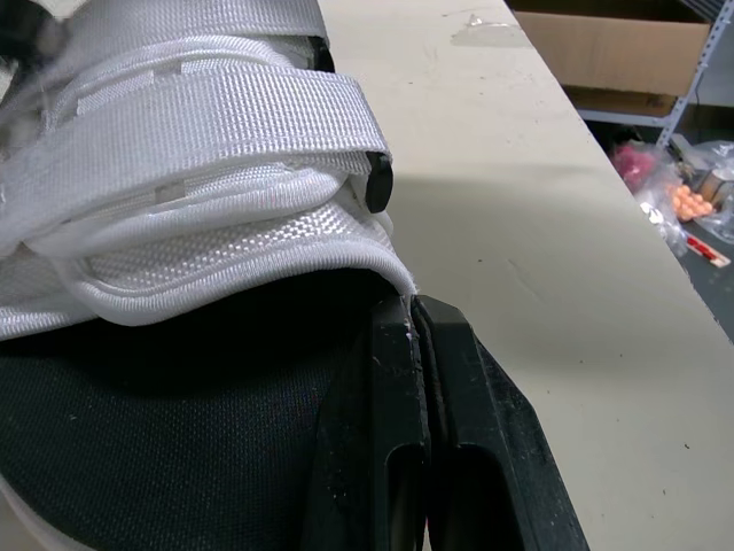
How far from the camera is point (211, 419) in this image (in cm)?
8.4

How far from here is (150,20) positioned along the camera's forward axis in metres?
0.103

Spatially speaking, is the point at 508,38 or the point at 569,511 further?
the point at 508,38

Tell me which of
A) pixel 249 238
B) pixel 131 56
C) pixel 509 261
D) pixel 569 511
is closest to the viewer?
pixel 569 511

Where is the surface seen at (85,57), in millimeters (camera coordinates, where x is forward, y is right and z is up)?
(102, -64, 50)

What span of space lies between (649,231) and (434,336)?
0.126 m

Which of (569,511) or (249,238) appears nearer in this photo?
(569,511)

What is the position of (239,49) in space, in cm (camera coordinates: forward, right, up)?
(10.1, -2.9, 5.1)

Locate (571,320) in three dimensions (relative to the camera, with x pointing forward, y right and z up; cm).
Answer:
(12.9, 5.8, -1.2)

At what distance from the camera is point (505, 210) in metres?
0.164

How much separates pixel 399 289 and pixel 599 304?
7.6cm

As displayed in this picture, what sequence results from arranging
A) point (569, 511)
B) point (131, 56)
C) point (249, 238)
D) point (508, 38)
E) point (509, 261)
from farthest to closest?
1. point (508, 38)
2. point (509, 261)
3. point (131, 56)
4. point (249, 238)
5. point (569, 511)

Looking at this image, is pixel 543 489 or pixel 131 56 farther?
pixel 131 56

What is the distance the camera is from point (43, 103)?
0.102 m

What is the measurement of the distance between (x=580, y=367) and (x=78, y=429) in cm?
11.4

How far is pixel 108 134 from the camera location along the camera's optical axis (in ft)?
0.279

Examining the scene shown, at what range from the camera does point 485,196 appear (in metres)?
0.170

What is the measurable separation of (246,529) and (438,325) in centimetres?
4.5

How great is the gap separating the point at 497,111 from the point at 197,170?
0.182 meters

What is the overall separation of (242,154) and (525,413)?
6.1 centimetres

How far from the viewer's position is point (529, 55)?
0.277 metres

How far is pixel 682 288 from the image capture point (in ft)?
0.456

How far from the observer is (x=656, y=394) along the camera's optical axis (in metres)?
0.112
